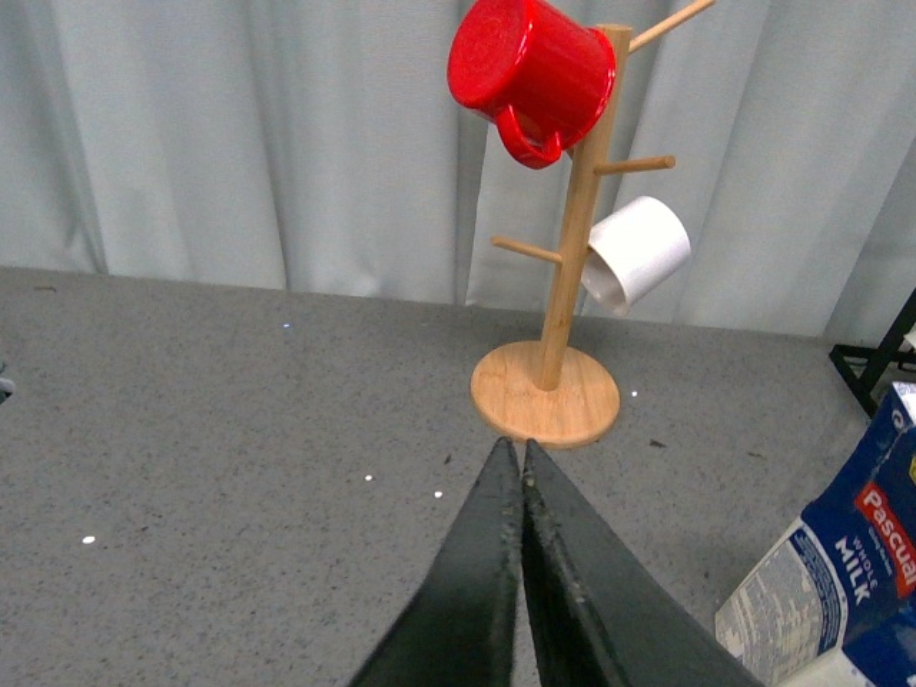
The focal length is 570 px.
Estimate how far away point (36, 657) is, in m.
0.309
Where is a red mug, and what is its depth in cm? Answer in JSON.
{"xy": [533, 70], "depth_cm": 29.4}
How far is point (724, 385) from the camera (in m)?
0.536
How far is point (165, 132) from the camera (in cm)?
53.0
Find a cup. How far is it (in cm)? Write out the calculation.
Pixel: (637, 244)
Edge pixels: (588, 289), (674, 214)
Size in the image = √((674 − 588)² + (289 − 214)²) = 114 px
Physical size ≈ 9.1 cm
Depth = focal length × physical size ÷ size in the image = 570 × 9.1 ÷ 114 = 45.5 cm
